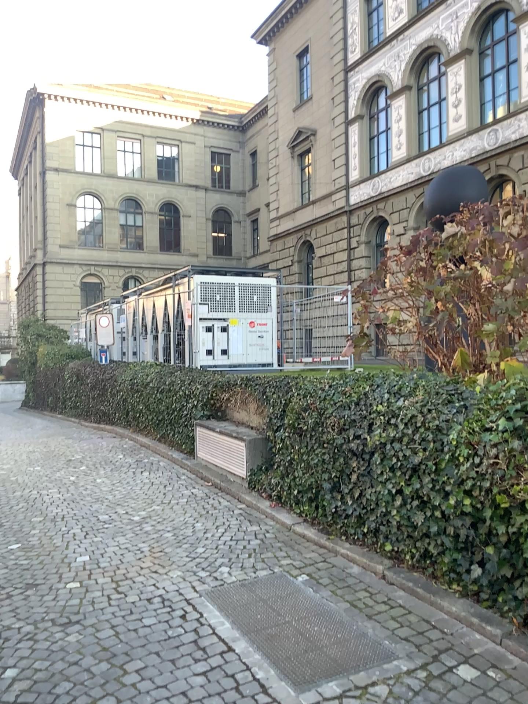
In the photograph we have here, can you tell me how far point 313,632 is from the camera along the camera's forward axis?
10.8ft

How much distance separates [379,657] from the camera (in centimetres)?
304

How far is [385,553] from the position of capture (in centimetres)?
427

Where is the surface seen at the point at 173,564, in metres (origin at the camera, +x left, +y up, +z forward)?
(0.67, -1.64, 4.37)

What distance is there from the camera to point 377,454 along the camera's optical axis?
445cm

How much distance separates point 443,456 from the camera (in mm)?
3756

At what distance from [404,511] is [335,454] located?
96cm

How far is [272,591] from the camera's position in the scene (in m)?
3.84

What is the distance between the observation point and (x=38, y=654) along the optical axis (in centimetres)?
315

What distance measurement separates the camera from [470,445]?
3564 mm

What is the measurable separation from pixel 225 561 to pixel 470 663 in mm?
1961

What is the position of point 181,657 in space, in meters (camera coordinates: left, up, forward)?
(0.43, -1.67, 3.11)

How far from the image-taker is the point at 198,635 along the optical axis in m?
3.33

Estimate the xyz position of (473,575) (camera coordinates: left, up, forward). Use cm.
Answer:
(-127, -139, 352)
